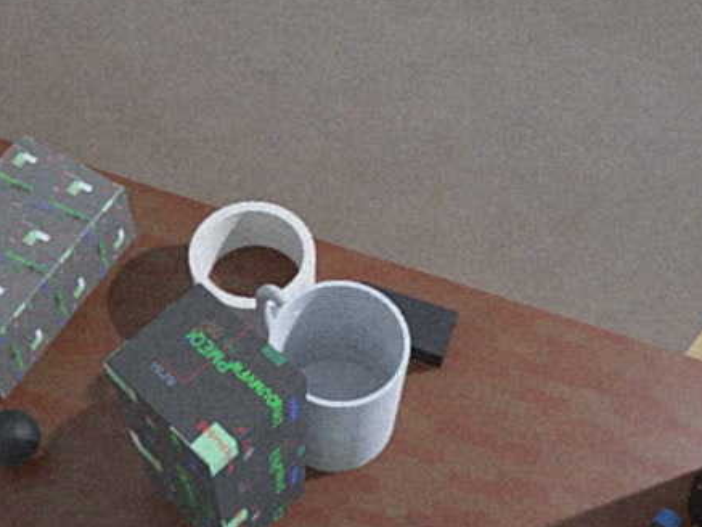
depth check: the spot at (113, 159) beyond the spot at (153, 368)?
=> Yes.
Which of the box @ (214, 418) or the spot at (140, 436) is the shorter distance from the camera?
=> box @ (214, 418)
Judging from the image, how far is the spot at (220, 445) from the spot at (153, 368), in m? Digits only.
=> 0.056
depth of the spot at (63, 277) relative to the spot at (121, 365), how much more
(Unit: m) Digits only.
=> 0.188
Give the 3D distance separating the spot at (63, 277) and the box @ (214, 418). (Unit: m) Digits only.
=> 0.252
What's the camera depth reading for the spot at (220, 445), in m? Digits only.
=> 0.482
